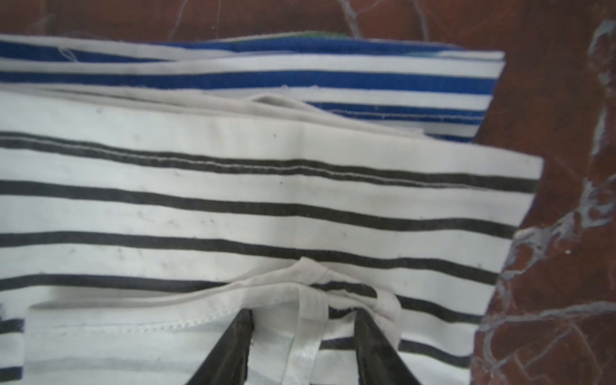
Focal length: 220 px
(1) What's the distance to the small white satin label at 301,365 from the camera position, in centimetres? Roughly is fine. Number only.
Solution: 9
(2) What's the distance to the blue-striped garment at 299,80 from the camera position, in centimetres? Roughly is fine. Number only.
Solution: 8
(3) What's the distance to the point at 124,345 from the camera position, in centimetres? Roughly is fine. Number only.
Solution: 8
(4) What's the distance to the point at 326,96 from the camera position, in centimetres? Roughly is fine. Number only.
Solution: 8
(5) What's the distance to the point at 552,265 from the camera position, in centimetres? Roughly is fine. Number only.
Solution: 11
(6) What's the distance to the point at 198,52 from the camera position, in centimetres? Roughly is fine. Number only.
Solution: 8
